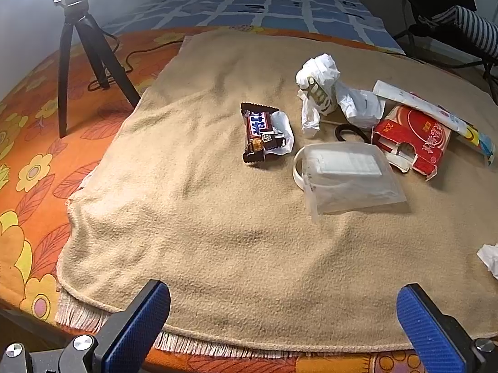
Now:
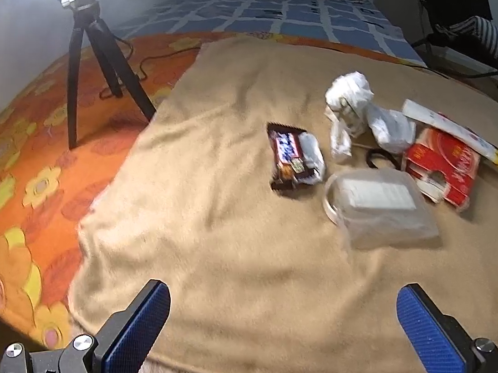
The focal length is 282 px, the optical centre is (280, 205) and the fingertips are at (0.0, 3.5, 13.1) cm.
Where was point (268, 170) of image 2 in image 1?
[242, 145]
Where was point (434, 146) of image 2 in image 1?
[403, 121]
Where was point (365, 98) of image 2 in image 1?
[332, 77]
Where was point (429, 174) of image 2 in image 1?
[398, 147]
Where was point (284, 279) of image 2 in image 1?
[254, 241]
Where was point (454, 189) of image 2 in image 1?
[423, 160]
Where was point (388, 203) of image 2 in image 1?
[353, 170]
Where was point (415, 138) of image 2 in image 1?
[385, 114]
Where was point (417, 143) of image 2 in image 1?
[386, 119]
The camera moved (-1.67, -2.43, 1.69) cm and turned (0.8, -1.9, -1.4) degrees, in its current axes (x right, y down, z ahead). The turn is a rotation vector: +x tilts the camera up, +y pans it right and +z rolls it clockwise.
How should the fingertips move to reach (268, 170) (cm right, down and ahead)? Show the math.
Same point in image 1: (242, 145)
Lens distortion: too large to triangulate
Depth by eye ≈ 26.4 cm
Right of the camera = (x − centre x) × depth / focal length = (268 − 280) × 26.4 / 282 = -1.1 cm
Down from the camera = (y − centre y) × depth / focal length = (170 − 205) × 26.4 / 282 = -3.3 cm
From the fingertips = (right, down, depth) − fingertips = (-1.1, -3.3, 26.4) − (0.0, 3.5, 13.1) = (-1.1, -6.8, 13.3) cm
Between the fingers? no
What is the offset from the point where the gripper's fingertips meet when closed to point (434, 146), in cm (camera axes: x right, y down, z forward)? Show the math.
Same point in image 1: (403, 121)
Lens distortion: large, but it has little effect on this depth
Corrected for the turn = (403, 121) rotated by (-0.8, 1.9, 1.4) degrees = (416, 127)
Disparity in y = 127 − 146 = -19 px
Pixels from centre = 127 − 205 = -78 px
Depth = (focal length × move down − pixels from centre × move ahead) / disparity = (282 × (-2.43) − (-78) × 1.69) / (-19) = (-685.26 − (-131.82)) / (-19) = -553.44 / (-19) = 29.1 cm
Right of the camera ≈ 18.1 cm
Down from the camera ≈ -7.0 cm
From the fingertips = (right, down, depth) − fingertips = (18.1, -7.0, 29.1) − (0.0, 3.5, 13.1) = (18.1, -10.5, 16.0) cm
Between the fingers? no
